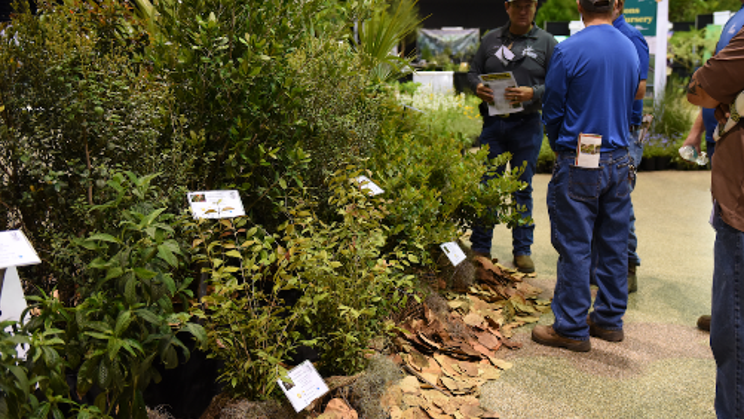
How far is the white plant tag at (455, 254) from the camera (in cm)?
304.0
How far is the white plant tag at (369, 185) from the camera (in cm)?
259.8
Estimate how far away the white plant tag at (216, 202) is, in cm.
199.7
